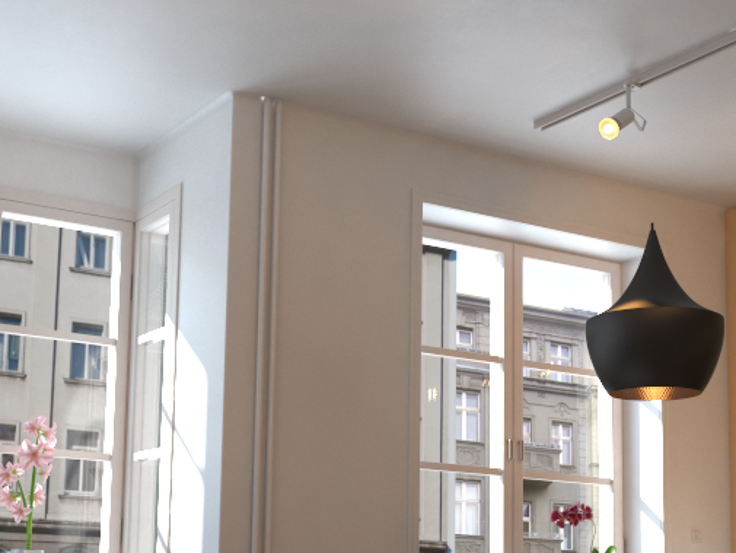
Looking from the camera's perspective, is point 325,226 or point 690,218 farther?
point 690,218

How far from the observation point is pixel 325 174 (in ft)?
18.1

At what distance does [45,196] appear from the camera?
5.78 m

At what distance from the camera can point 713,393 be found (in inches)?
258

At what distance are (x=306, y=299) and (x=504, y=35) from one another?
1.30m

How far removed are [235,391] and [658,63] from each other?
203cm

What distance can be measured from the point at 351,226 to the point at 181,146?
0.85m

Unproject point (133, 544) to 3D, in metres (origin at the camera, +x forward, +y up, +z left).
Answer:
(17.85, -3.79, 3.32)

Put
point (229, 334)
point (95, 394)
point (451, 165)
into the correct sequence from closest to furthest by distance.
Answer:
point (229, 334) < point (451, 165) < point (95, 394)

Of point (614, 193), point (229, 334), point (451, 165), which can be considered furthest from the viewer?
point (614, 193)

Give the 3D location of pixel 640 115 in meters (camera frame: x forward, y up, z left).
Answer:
(5.18, 0.61, -1.04)

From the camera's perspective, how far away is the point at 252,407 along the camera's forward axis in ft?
16.7

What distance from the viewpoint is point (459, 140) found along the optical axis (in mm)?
5879

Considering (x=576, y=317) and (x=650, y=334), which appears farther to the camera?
(x=576, y=317)

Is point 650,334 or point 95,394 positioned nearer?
point 650,334

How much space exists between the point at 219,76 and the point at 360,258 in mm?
968

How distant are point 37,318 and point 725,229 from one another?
1997 inches

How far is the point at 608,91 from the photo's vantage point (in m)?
5.30

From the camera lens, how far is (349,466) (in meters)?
5.28

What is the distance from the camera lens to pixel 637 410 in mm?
6453

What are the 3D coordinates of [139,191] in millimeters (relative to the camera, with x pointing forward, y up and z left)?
(6030, 394, 1069)

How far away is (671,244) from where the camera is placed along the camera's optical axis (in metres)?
6.59

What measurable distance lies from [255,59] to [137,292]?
139cm
